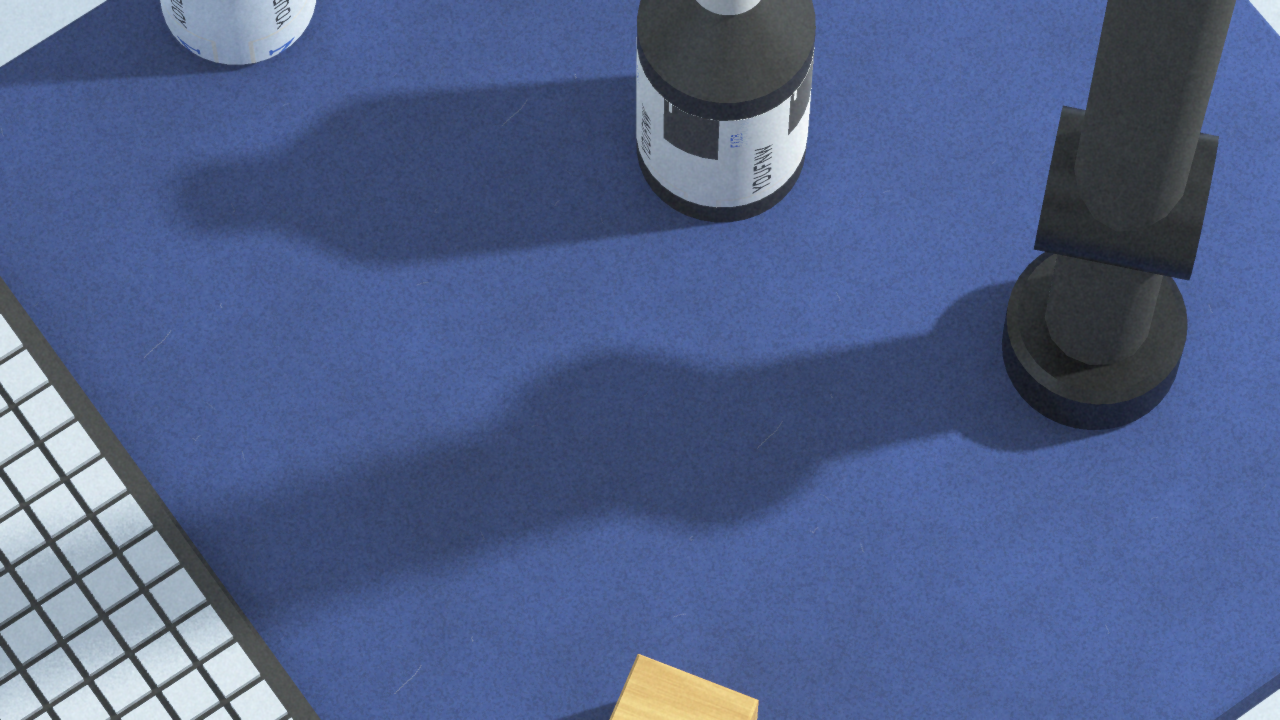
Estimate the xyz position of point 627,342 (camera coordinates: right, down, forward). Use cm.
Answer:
(-0.5, -0.7, 194.8)

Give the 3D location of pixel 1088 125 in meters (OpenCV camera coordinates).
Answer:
(0.160, -0.084, 1.721)

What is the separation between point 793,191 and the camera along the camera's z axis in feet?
6.479

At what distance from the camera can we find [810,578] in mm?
1909

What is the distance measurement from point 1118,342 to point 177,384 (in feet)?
1.237

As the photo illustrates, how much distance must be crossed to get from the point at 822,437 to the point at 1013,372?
8.1 cm

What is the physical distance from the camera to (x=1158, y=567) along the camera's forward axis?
191.1 cm

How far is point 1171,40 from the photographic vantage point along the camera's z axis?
158.9 cm

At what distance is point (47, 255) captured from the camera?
1.963 m

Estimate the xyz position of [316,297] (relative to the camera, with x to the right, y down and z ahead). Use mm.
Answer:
(-131, -25, 1956)

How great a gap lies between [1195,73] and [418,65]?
1.523 feet

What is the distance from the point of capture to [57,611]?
1885mm

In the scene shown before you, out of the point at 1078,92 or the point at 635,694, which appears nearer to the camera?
the point at 635,694

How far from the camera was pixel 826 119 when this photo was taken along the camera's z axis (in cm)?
198.8

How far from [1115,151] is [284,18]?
0.413 metres

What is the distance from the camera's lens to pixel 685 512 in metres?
1.920

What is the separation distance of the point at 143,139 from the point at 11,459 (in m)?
0.155

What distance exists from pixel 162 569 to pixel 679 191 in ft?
0.853

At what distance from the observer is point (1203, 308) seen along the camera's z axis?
6.414 ft
